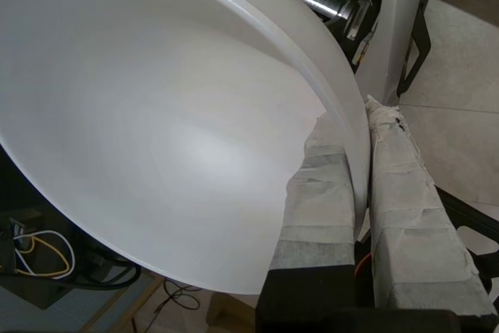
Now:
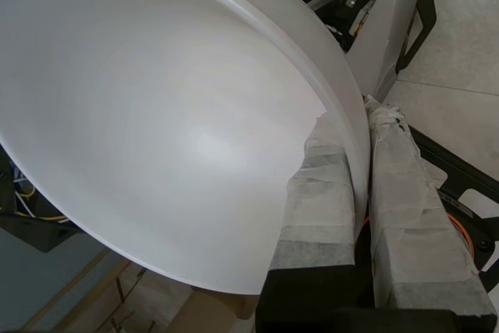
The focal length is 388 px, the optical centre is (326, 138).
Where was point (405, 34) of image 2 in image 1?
[403, 61]
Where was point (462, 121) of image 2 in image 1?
[464, 139]
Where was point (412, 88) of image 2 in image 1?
[414, 111]
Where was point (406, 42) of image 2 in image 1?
[405, 67]
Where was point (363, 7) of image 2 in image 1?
[363, 39]
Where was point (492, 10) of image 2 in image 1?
[482, 35]
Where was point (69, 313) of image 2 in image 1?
out of view
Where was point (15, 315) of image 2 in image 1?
out of view
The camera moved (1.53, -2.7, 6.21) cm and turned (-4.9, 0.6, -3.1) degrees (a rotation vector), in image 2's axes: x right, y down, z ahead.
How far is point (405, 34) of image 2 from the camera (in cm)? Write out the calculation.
Match in image 1: (403, 61)
Lens distortion: small
Without the rotation = (403, 61) rotated by (4.9, -0.6, 3.1) degrees = (405, 30)
Disparity in y = 30 − 34 = -4 px, too small to triangulate
Depth by eye ≈ 87.8 cm
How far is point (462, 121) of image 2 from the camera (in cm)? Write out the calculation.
Match in image 1: (464, 139)
Lens distortion: small
Without the rotation = (464, 139) rotated by (4.9, -0.6, 3.1) degrees = (460, 113)
Disparity in y = 113 − 121 = -8 px, too small to triangulate
Depth by eye ≈ 118.1 cm
